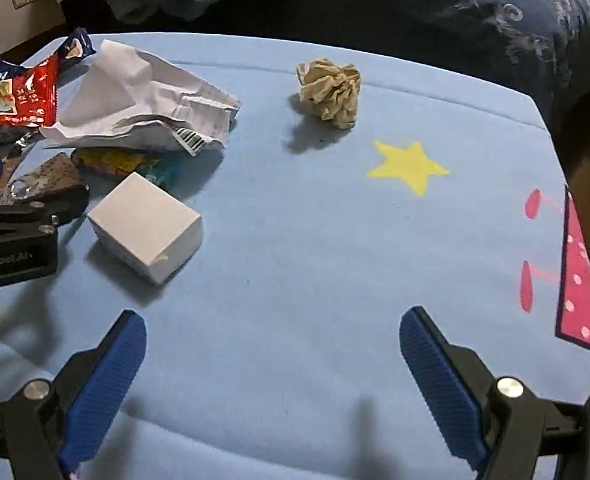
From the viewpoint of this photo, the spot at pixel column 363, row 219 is 18.9 centimeters away.
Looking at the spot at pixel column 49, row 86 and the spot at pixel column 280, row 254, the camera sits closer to the spot at pixel column 280, row 254.
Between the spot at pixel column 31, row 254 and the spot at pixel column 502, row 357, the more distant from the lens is the spot at pixel column 502, row 357.
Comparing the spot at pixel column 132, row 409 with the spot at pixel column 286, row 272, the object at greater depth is the spot at pixel column 286, row 272.
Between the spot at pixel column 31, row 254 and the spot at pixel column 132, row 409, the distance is 7.4 centimeters.
